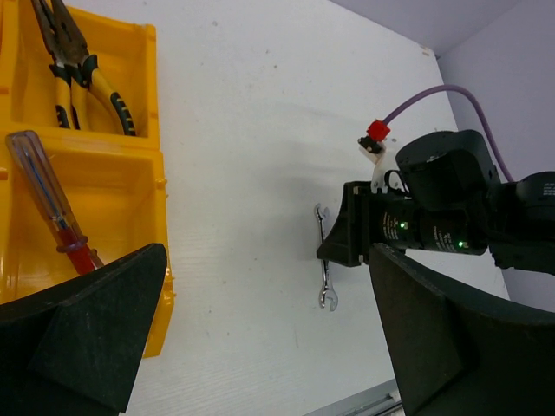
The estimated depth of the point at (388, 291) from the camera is 13 cm.
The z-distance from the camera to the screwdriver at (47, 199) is 25 cm.
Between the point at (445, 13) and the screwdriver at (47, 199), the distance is 87 cm.
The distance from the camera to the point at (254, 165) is 46 cm.
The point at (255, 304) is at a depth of 40 cm.
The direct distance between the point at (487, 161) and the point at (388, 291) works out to 21 cm.
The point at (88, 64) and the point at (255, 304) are 30 cm apart.
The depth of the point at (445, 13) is 76 cm.
